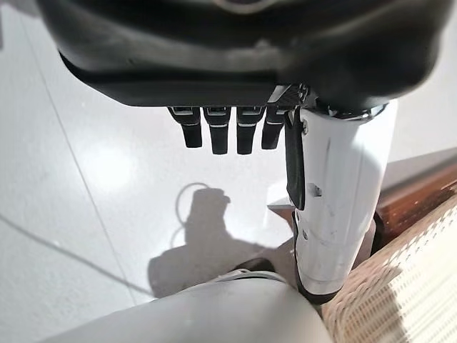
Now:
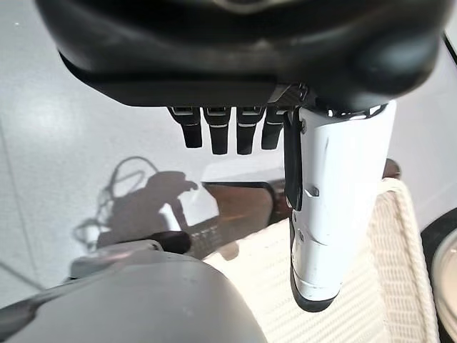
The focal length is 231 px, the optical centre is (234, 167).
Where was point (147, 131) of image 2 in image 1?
[208, 168]
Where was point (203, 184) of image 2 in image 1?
[269, 207]
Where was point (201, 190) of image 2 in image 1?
[269, 214]
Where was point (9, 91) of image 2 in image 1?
[93, 162]
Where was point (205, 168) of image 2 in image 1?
[267, 191]
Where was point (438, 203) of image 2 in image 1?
out of view
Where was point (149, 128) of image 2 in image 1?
[209, 165]
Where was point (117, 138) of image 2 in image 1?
[184, 181]
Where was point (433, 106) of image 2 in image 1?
out of view
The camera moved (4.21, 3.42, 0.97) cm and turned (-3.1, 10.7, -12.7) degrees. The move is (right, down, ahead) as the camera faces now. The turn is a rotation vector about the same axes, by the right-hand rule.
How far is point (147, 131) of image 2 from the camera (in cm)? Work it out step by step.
Match in image 1: (208, 168)
Lens distortion: small
Without the rotation = (208, 168) rotated by (3.1, -10.7, 12.7) degrees = (165, 144)
Disparity in x = 165 - 147 = 18 px
Pixels from centre = 165 - 234 = -69 px
Depth = (focal length * move right - pixels from centre * move ahead) / disparity = (231 * 4.21 - (-69) * 0.97) / 18 = (972.51 - (-66.93)) / 18 = 1039.44 / 18 = 57.7 cm
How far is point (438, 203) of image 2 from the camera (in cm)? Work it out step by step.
Match in image 1: out of view, so can't triangulate
Depth ≈ 73.8 cm
